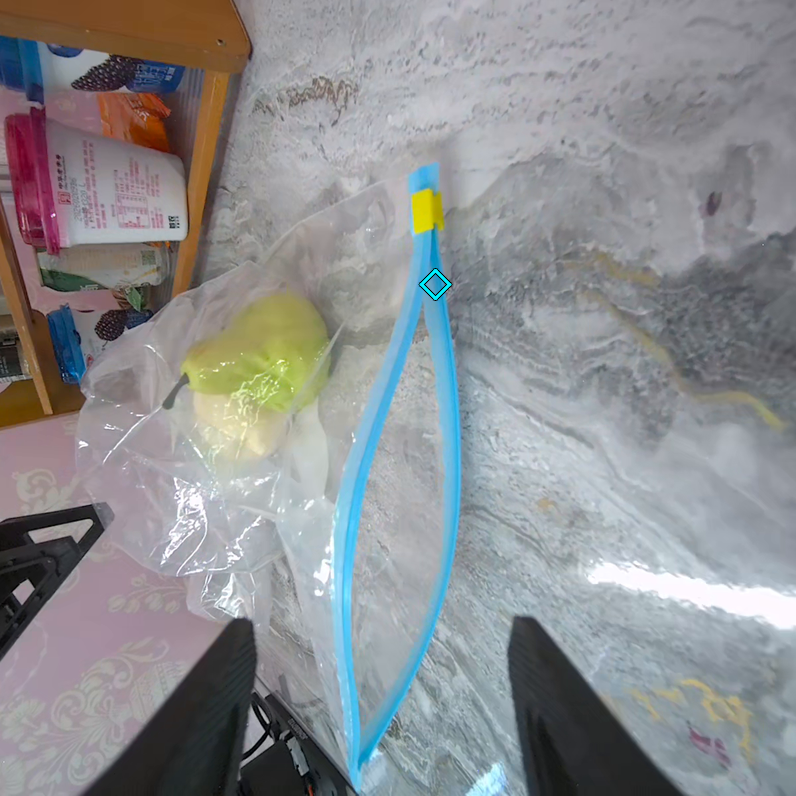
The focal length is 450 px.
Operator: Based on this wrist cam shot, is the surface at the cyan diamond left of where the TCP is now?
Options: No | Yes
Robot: No
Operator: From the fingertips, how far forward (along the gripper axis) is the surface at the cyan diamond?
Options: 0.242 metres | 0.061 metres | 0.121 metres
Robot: 0.121 metres
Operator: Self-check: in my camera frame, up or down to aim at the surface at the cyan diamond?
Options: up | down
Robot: up
